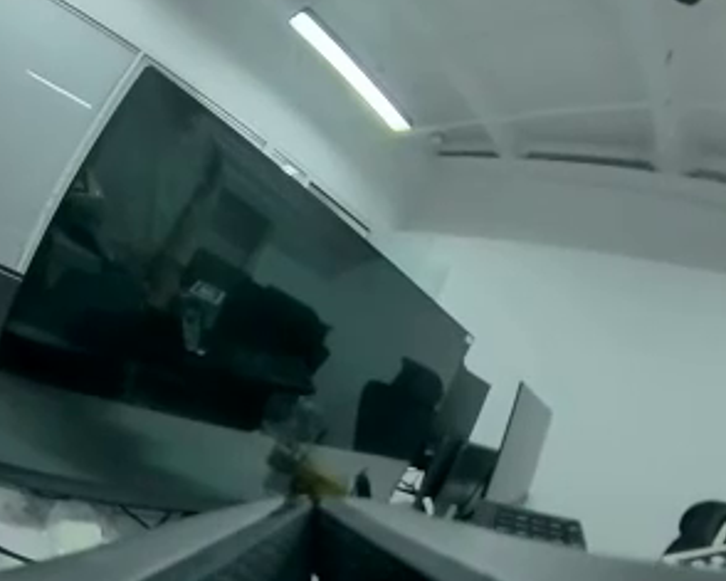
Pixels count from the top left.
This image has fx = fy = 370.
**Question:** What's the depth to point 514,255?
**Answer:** 3.25 m

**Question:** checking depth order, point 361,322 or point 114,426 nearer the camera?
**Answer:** Point 114,426

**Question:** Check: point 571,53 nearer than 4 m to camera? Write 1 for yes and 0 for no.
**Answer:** 1

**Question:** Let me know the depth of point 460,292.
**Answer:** 3.36 m

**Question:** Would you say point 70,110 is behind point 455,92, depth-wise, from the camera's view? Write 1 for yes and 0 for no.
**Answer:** 0

